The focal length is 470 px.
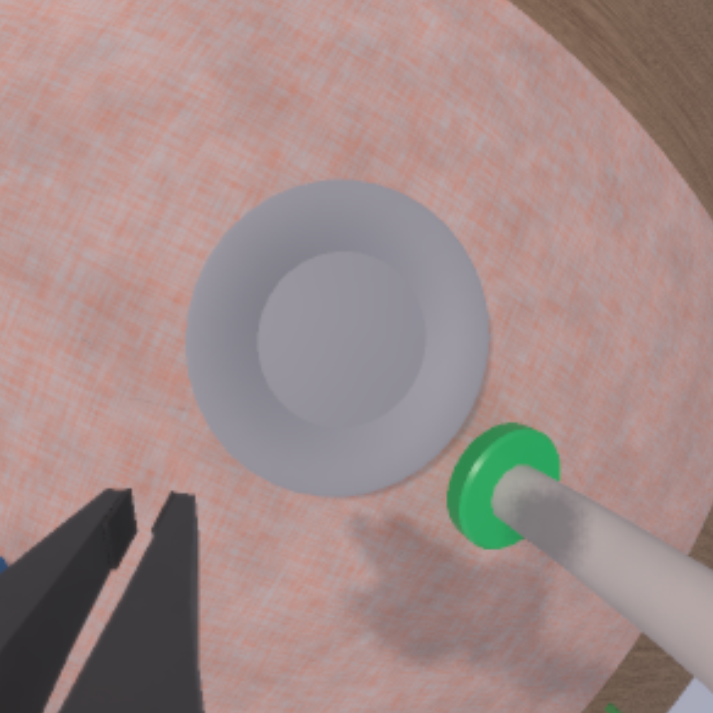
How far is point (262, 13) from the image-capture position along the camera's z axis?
0.737ft

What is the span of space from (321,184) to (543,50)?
0.765ft

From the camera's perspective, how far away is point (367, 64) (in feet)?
0.82

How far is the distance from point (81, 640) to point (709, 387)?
0.62 metres

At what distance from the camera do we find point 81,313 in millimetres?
215

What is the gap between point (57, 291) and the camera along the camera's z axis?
209 millimetres

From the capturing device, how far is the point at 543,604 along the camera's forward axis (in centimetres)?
36.2

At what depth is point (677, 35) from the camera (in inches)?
61.06

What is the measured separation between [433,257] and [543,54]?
208mm

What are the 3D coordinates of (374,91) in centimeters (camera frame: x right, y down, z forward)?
(1.6, -16.1, 25.4)

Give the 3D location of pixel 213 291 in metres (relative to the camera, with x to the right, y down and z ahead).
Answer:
(-0.071, -0.033, 0.225)

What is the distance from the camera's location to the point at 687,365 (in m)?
0.39

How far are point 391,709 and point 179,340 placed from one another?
1.167 feet

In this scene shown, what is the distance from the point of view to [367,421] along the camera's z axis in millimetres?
273

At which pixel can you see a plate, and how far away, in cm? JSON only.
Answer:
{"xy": [338, 338], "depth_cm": 26.0}
